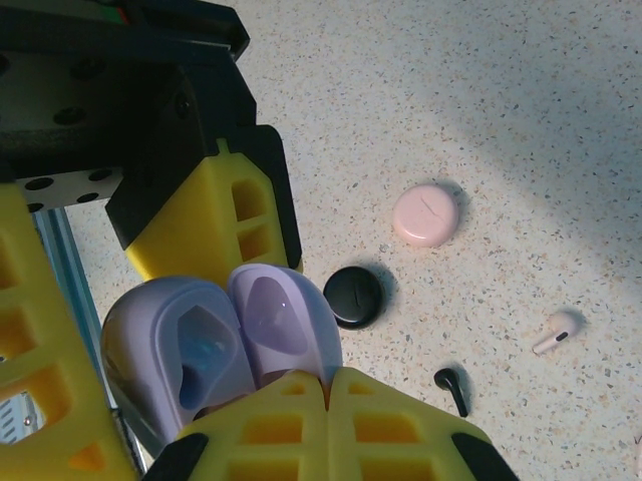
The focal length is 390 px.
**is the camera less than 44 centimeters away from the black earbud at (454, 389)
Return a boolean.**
true

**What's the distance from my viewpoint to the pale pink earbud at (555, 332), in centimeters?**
25.0 centimeters

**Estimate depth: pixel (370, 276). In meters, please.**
0.296 meters

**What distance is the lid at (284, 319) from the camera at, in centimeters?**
8.4 centimeters

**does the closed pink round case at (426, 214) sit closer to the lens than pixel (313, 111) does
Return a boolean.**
true

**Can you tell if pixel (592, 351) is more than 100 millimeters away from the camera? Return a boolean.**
true

